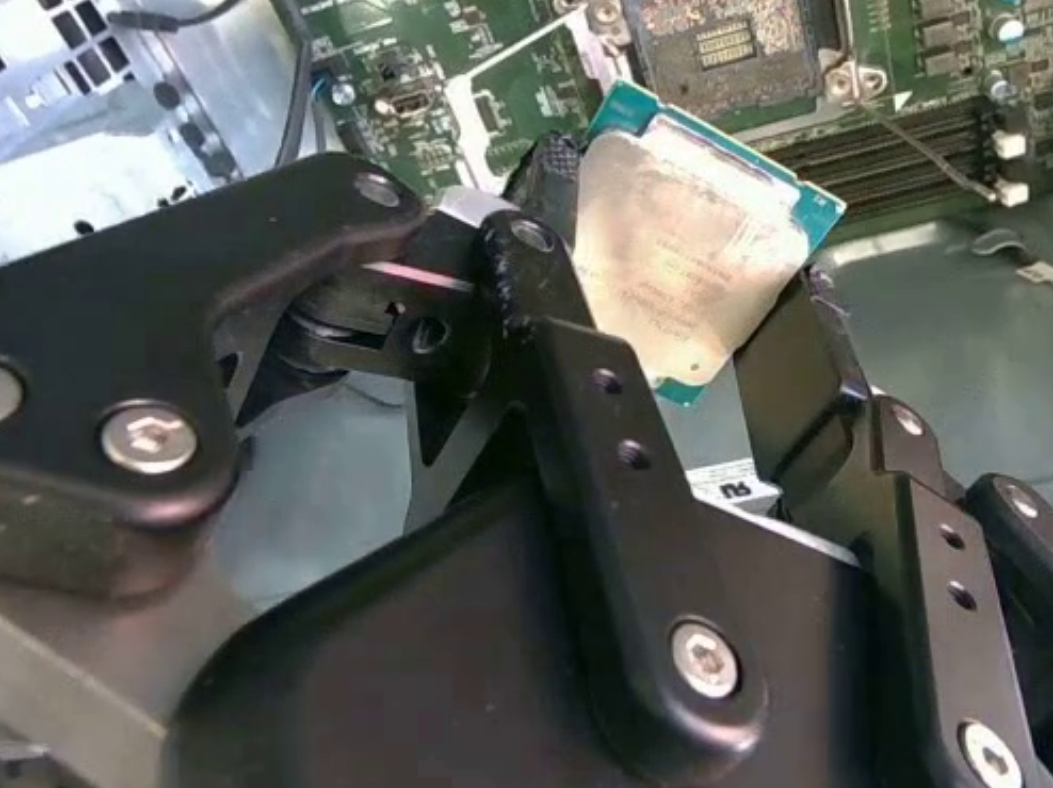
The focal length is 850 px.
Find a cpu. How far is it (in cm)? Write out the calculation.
Location: (687, 245)
Endpoints: (580, 148), (766, 311)
Size in the image = sqrt((766 - 580)**2 + (311 - 148)**2) = 247 px
Real size ~ 4.4 cm
Distance = focal length * real size / size in the image = 850 * 4.4 / 247 = 15.1 cm
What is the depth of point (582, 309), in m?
0.103
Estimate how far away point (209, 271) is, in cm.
7.8
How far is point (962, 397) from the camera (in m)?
0.259
